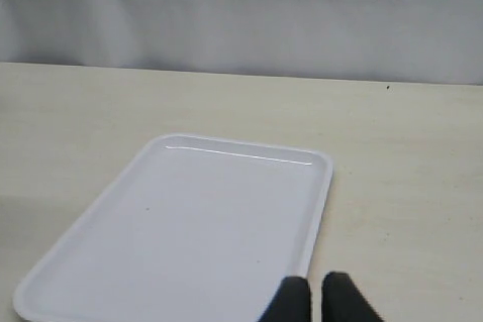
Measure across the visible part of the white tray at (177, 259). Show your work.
True size ≈ 19.6 cm
Edges: (77, 220), (308, 261)
Size in the image = √((308 − 77)² + (261 − 220)²) = 235 px
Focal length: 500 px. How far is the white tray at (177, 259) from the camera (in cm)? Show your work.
Distance from the camera = focal length × true size ÷ size in the image = 500 × 19.6 ÷ 235 = 41.7 cm
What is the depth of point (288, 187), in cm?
47.7
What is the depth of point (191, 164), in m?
0.507
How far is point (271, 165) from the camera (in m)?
0.510
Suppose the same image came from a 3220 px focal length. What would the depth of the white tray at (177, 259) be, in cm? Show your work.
Distance from the camera = focal length × true size ÷ size in the image = 3220 × 19.6 ÷ 235 = 268.6 cm
